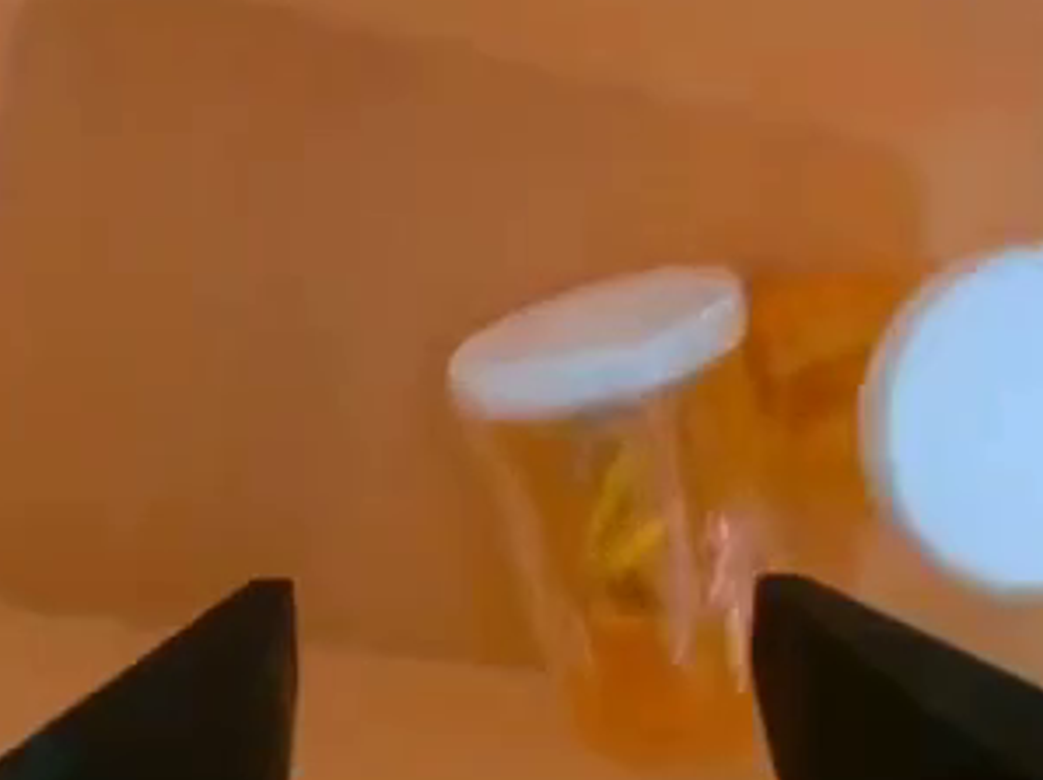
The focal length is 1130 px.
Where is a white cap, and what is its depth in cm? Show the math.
Pixel: (1034, 383)
Opposite edges: (1032, 246), (1032, 592)
Size in the image = 592 - 246 = 346 px
Physical size ≈ 4.1 cm
Depth = focal length * physical size / size in the image = 1130 * 4.1 / 346 = 13.4 cm
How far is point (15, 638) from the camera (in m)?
0.19
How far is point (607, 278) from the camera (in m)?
0.20
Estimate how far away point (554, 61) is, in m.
0.19
